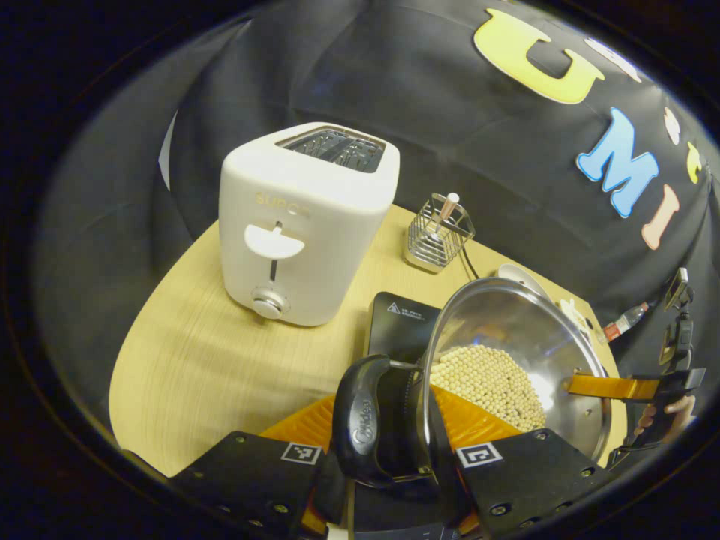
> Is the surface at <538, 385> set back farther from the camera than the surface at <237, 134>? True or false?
false
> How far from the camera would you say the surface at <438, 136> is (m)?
about 0.404 meters
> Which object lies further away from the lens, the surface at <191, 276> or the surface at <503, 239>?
the surface at <503, 239>
